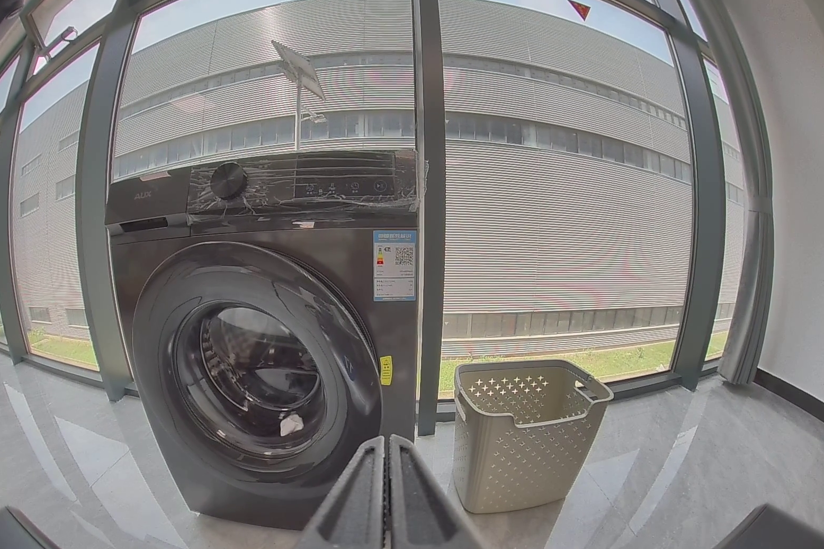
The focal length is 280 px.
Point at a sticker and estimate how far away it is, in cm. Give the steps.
Pixel: (393, 254)
Opposite edges: (394, 230), (394, 300)
Apparent size = 300 − 230 = 70 px
True size ≈ 10.8 cm
Depth = focal length × true size / apparent size = 280 × 10.8 / 70 = 43.2 cm
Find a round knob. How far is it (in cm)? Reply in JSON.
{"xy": [231, 178], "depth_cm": 36.9}
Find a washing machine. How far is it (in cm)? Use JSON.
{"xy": [266, 344], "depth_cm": 47.5}
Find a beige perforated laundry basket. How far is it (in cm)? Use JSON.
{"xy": [510, 406], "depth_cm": 76.7}
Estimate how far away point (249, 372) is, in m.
0.487
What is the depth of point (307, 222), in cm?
39.8
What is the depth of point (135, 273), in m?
0.400
